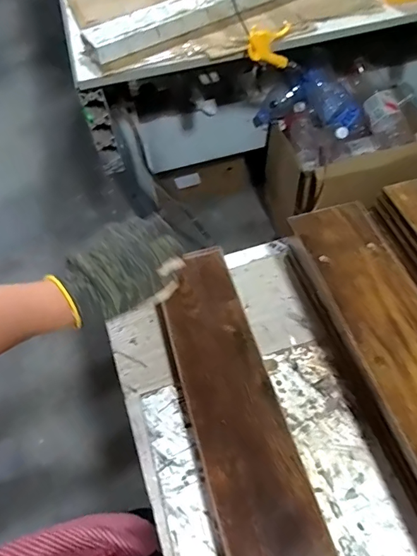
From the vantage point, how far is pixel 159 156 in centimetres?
156.9

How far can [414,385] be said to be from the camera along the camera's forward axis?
0.38 metres

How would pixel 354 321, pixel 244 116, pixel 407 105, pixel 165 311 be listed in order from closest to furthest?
1. pixel 354 321
2. pixel 165 311
3. pixel 407 105
4. pixel 244 116

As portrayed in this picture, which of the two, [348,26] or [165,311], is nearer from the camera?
[165,311]

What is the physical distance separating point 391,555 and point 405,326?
7.80 inches

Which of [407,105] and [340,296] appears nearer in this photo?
[340,296]

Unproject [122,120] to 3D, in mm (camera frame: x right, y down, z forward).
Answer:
(-260, -479, 1301)

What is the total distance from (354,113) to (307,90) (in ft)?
0.52

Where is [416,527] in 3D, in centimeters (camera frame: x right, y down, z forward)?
(18.4, 22.0, 37.8)

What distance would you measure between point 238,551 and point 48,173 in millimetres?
2199

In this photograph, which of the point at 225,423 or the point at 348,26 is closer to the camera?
the point at 225,423

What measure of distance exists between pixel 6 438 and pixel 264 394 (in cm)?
125.3

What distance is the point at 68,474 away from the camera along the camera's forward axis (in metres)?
1.30

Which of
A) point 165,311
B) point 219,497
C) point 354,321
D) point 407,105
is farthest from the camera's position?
point 407,105

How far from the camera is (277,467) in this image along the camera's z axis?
0.38 meters

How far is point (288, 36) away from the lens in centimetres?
93.8

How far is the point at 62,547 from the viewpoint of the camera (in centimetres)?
44.0

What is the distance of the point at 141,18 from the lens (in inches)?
36.36

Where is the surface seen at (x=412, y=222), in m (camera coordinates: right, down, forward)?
(0.215, -0.059, 0.450)

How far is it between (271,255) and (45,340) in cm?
116.0

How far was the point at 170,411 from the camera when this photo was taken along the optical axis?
0.45m

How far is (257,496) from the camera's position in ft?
1.20

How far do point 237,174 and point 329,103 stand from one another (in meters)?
0.65
